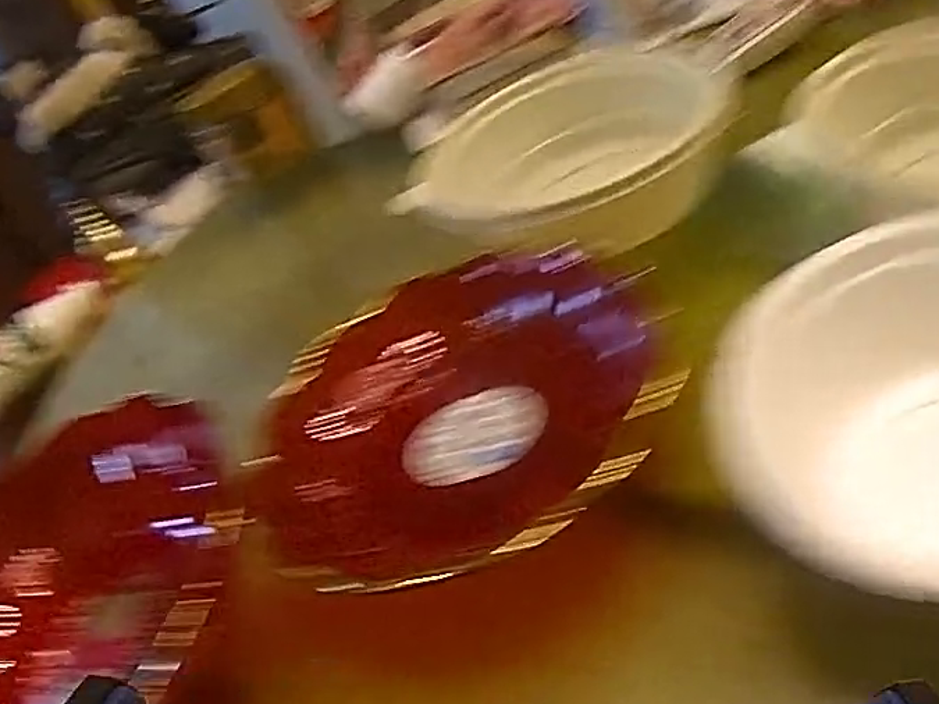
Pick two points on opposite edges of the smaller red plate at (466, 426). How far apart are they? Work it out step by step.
Actual size ≈ 15.3 cm
Edge pixels: (266, 520), (647, 322)
Apparent size = √((647 - 266)² + (520 - 322)²) = 429 px
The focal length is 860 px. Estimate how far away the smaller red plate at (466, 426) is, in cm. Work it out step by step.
Depth = focal length · actual size / apparent size = 860 · 15.3 / 429 = 30.7 cm
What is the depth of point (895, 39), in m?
0.319
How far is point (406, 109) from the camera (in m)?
0.558
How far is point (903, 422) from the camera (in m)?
0.243
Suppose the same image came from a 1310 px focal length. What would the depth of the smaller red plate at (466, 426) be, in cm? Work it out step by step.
Depth = focal length · actual size / apparent size = 1310 · 15.3 / 429 = 46.7 cm
